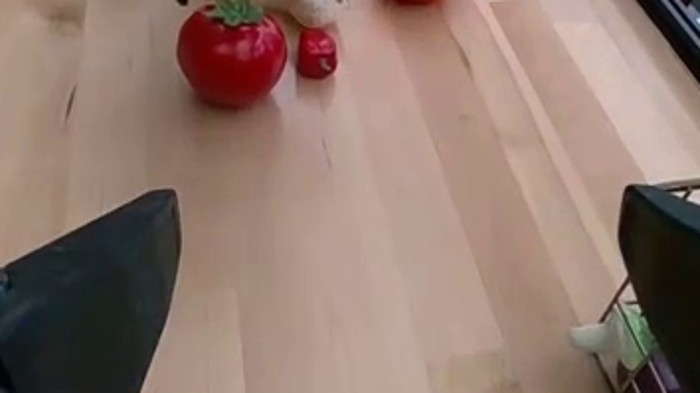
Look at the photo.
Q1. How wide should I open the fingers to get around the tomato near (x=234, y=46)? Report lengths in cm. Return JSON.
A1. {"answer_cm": 6.6}

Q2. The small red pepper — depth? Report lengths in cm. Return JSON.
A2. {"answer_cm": 46.3}

